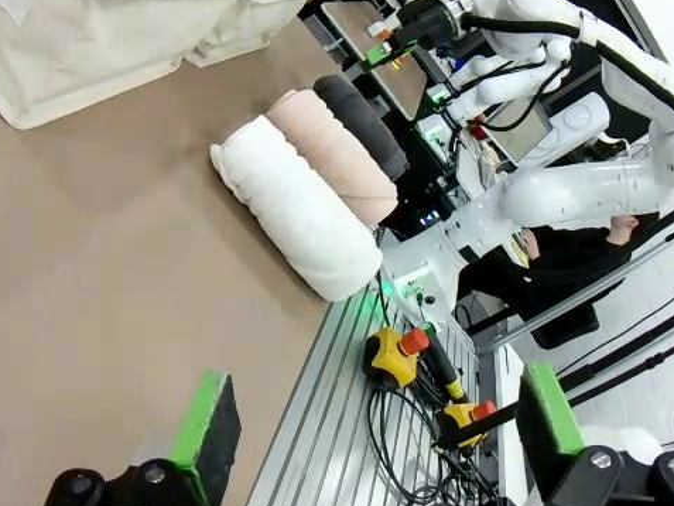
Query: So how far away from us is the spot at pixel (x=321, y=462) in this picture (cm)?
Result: 62.1 centimetres
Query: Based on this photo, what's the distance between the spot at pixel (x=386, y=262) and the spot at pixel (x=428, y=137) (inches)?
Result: 43.5 inches
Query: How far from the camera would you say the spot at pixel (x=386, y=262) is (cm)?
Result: 108.5 centimetres
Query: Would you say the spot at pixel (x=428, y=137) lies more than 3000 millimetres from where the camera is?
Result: No
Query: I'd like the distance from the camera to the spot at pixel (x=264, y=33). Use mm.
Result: 729 millimetres
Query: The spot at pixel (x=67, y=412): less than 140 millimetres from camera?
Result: No
